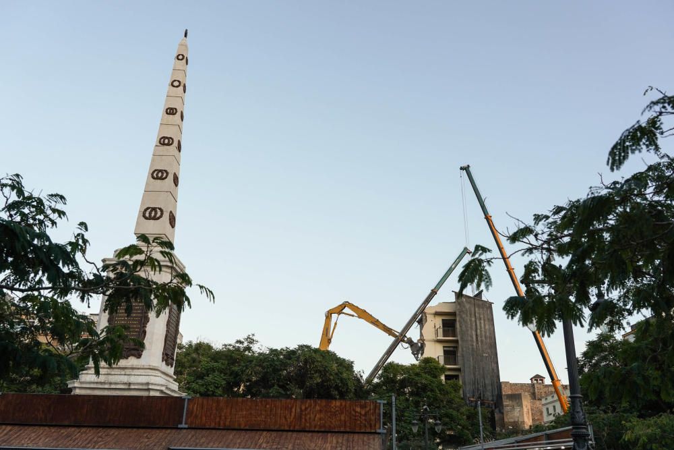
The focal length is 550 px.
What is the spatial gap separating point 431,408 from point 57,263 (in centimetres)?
3735

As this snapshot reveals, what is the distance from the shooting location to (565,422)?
102 ft

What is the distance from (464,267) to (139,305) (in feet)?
44.9

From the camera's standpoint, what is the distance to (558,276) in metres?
7.04

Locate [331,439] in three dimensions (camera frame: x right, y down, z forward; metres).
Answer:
(-0.15, 6.44, 16.39)

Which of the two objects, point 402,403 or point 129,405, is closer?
point 129,405

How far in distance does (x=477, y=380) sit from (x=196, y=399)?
40.8m

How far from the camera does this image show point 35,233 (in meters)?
7.77

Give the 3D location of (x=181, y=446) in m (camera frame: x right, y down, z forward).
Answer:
(-4.43, 6.32, 15.55)

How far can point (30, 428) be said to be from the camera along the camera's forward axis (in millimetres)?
17031

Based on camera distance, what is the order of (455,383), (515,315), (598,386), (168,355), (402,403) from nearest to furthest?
(515,315), (598,386), (168,355), (402,403), (455,383)

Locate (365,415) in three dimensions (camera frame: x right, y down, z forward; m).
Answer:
(0.89, 5.92, 16.94)

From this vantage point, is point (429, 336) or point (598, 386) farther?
point (429, 336)

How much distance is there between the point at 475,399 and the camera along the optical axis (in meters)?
46.4

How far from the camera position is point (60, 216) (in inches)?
390

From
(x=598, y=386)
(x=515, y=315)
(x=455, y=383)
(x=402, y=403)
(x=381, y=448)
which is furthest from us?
(x=455, y=383)

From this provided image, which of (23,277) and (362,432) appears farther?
(362,432)

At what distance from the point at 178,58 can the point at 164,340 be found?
1255cm

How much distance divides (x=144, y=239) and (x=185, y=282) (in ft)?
3.69

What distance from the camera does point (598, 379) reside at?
8.44 metres

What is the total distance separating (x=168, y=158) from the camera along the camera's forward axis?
2081 centimetres

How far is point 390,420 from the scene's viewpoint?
38062 mm

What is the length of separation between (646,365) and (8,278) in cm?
1010
